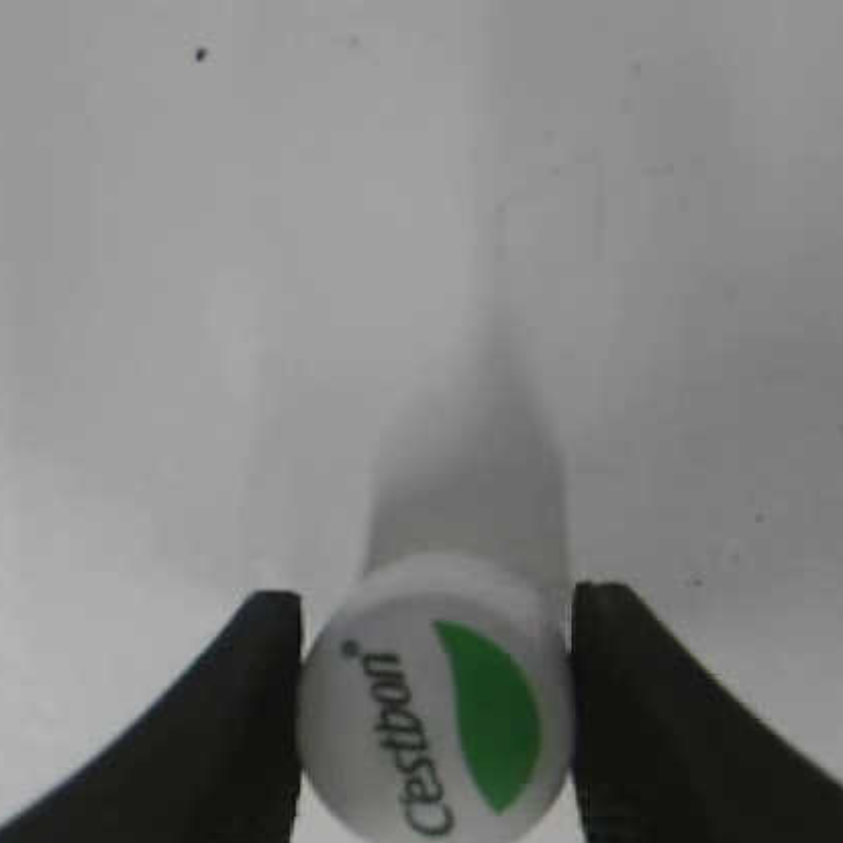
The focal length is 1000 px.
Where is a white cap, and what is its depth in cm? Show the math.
Position in the image: (437, 682)
Endpoints: (299, 707), (572, 707)
Size in the image = 572 - 299 = 273 px
True size ≈ 3.0 cm
Depth = focal length · true size / size in the image = 1000 · 3.0 / 273 = 11.0 cm
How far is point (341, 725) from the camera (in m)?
0.11
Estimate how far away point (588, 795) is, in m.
0.11
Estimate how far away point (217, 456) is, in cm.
13.2
